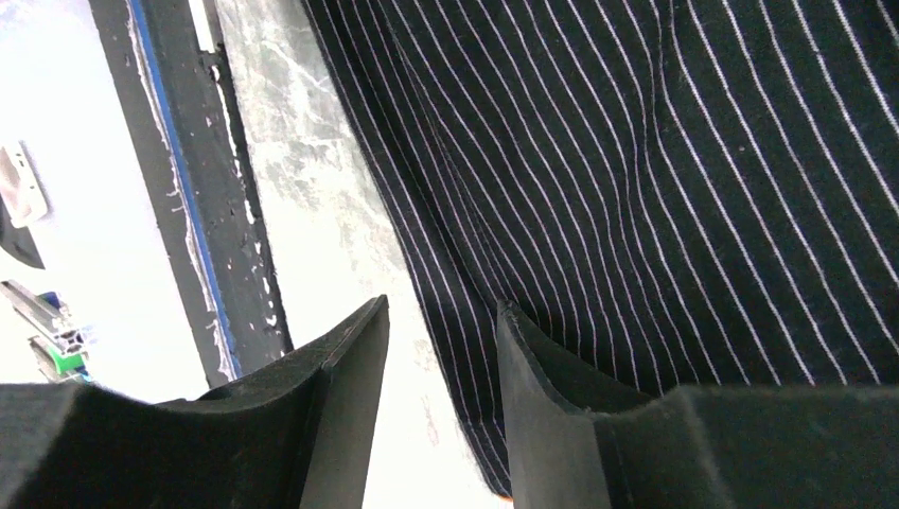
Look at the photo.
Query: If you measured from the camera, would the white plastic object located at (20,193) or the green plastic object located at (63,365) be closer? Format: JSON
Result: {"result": "white plastic object"}
